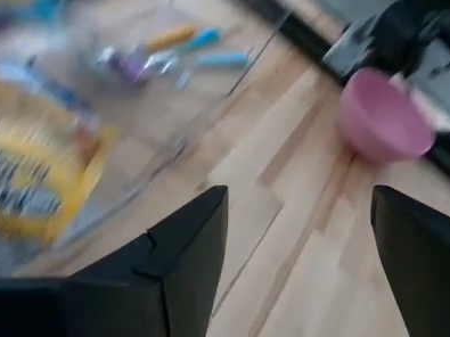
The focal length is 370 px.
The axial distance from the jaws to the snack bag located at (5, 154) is four inches.
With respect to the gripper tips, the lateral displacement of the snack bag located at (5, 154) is seven inches left.
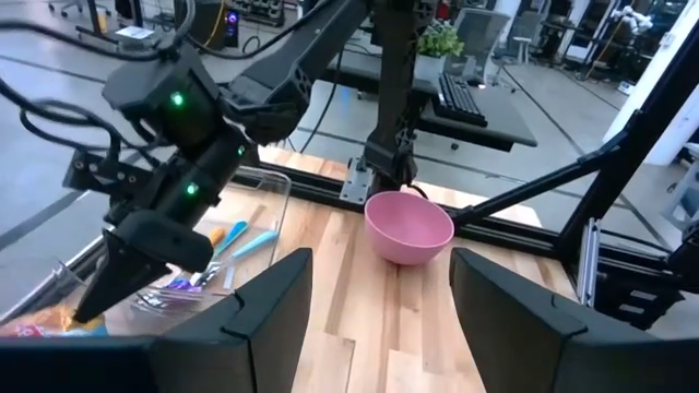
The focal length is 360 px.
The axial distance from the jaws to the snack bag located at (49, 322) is six inches.
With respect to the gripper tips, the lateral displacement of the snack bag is eleven inches left.
